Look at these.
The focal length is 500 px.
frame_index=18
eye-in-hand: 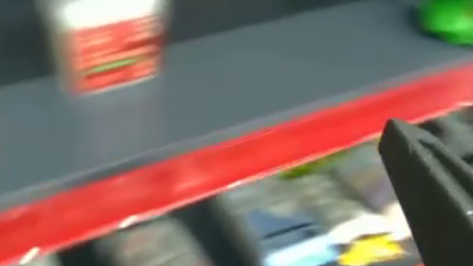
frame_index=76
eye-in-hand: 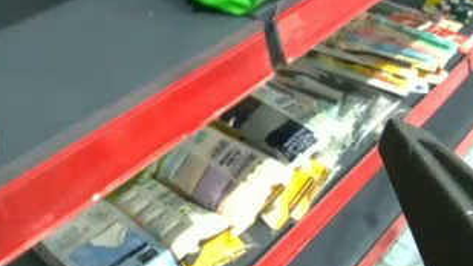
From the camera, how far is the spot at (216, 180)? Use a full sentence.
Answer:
The depth at the spot at (216, 180) is 789 millimeters.
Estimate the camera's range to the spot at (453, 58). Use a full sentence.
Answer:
The depth at the spot at (453, 58) is 1236 millimeters.
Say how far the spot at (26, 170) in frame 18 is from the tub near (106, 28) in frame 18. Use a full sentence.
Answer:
A straight line from the spot at (26, 170) in frame 18 to the tub near (106, 28) in frame 18 would be 132 millimeters long.
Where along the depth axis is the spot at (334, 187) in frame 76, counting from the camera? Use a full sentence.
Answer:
The spot at (334, 187) in frame 76 sits 875 millimeters from the camera.
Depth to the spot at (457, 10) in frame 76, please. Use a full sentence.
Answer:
Measured from the camera, the spot at (457, 10) in frame 76 is 1388 millimeters away.
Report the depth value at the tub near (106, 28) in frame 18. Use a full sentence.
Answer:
The tub near (106, 28) in frame 18 appears at a camera distance of 404 millimeters.
